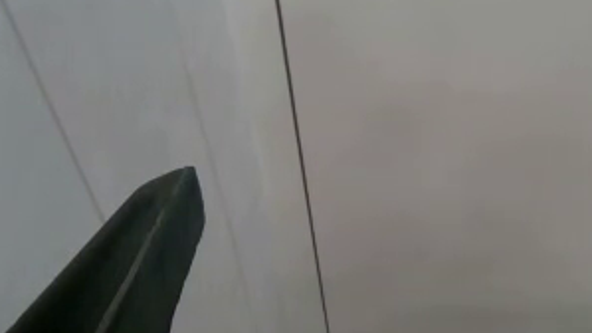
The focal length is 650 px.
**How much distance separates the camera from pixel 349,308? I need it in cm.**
I'd say 61.0 cm.

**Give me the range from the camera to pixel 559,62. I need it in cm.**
Close to 40.0 cm.

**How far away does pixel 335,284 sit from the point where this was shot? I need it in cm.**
Maybe 58.7 cm.

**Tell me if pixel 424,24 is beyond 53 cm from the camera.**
No.

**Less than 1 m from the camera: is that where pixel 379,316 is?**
Yes.

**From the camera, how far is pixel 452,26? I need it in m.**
Pixel 452,26 sits about 0.393 m away.

